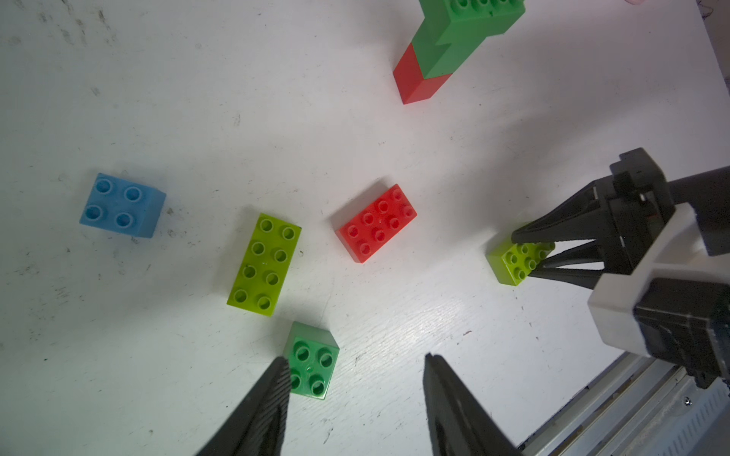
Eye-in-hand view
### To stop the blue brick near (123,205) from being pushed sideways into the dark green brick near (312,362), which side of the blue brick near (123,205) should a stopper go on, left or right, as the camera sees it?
right

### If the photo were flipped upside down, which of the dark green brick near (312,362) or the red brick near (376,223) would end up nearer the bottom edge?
the red brick

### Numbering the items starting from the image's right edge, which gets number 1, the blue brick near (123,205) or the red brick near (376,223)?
the red brick

